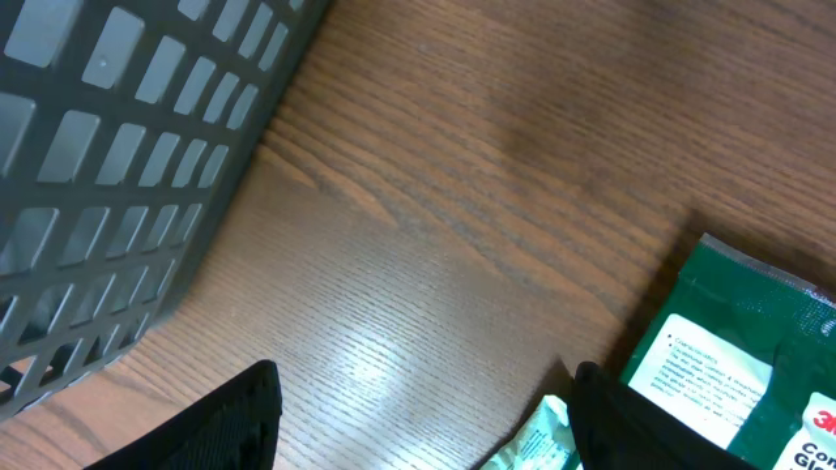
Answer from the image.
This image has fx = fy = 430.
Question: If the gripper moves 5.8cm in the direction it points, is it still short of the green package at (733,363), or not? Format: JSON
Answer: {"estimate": true}

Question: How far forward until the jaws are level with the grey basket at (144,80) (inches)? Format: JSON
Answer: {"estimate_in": 3.7}

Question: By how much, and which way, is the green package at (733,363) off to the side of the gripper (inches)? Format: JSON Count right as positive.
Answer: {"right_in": 6.1}

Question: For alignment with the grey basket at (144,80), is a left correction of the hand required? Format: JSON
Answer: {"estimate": true}

